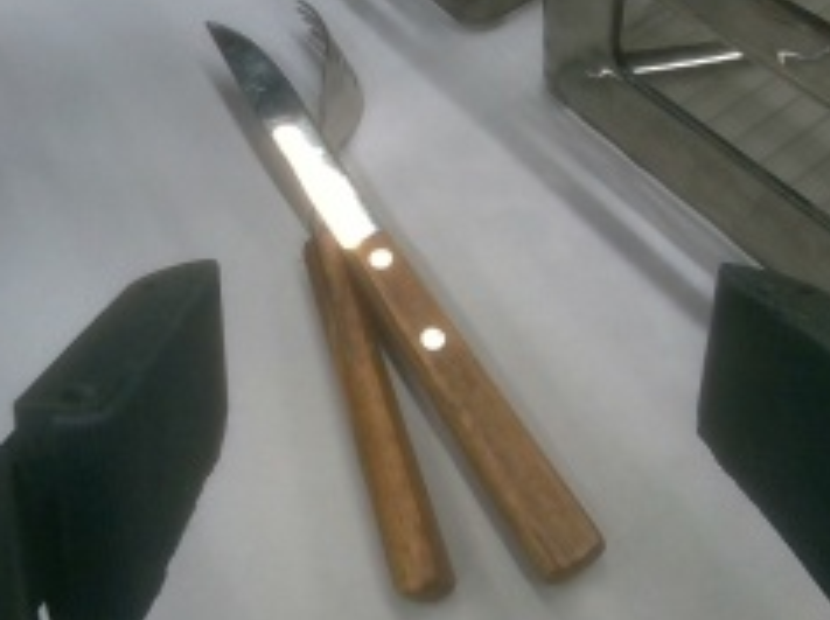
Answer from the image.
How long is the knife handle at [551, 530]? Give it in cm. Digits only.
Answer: 9.6
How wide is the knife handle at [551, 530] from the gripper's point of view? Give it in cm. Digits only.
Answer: 1.4
